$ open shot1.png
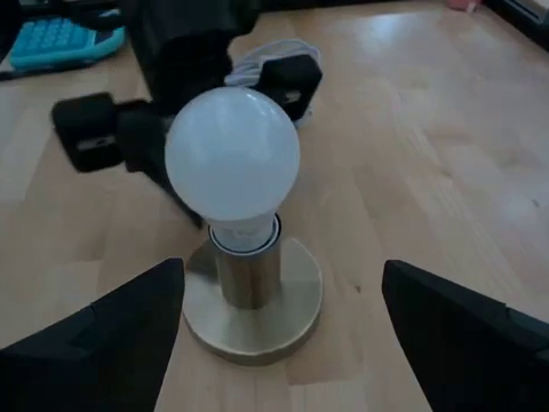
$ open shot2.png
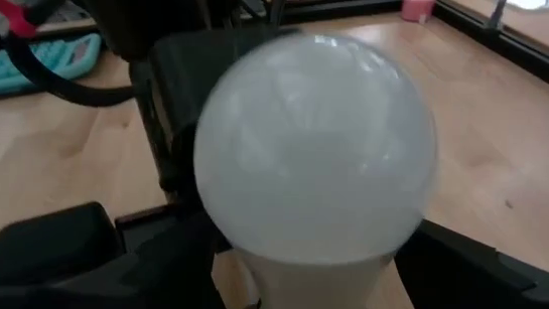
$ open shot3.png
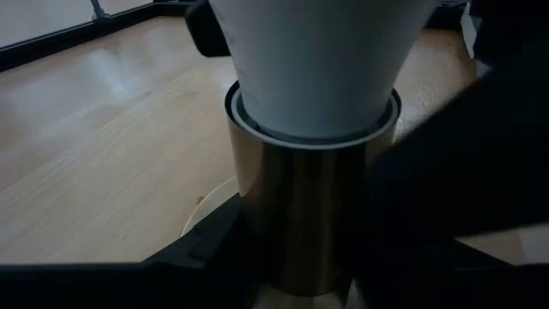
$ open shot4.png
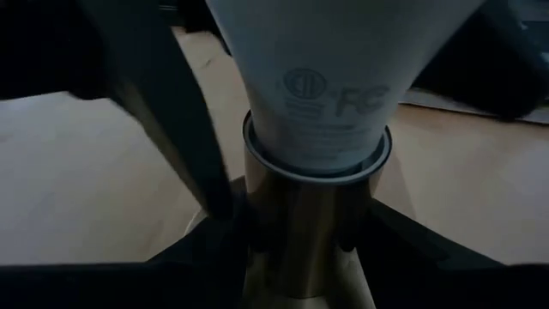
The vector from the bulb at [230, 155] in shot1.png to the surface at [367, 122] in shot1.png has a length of 285 millimetres.
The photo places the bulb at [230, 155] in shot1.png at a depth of 142 millimetres.
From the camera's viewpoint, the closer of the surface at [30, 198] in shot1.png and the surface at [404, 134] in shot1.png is the surface at [30, 198] in shot1.png.
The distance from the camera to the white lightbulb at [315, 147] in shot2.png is 64 millimetres.
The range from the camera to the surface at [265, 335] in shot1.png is 229 millimetres.
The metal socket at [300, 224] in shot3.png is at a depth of 74 millimetres.
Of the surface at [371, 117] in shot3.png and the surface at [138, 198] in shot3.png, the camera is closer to the surface at [371, 117] in shot3.png.
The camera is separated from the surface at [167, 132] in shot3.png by 203 millimetres.
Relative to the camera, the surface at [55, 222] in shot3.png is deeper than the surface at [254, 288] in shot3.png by 51 millimetres.
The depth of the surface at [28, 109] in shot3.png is 247 millimetres.
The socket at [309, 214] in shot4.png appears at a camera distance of 73 millimetres.
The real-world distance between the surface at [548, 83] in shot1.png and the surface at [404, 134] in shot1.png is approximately 196 millimetres.
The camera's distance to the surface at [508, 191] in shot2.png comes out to 258 millimetres.
